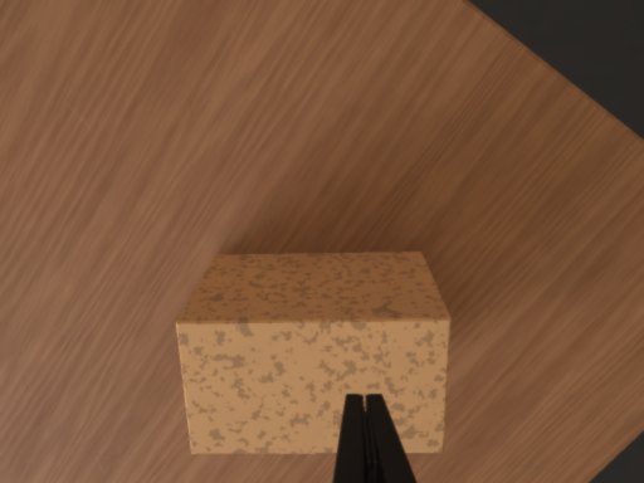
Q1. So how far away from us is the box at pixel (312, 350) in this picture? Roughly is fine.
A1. It's roughly 8 in from the lens.

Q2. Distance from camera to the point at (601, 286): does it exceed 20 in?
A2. No.

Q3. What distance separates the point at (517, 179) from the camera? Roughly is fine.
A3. 10 in from the camera.

